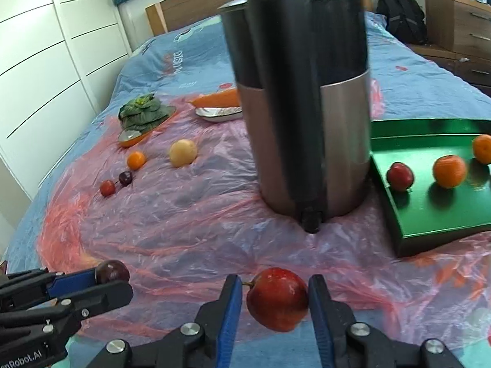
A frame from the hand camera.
Q: open gripper how much for the red apple at [277, 298] (centimetres)?
A: about 3.2 centimeters
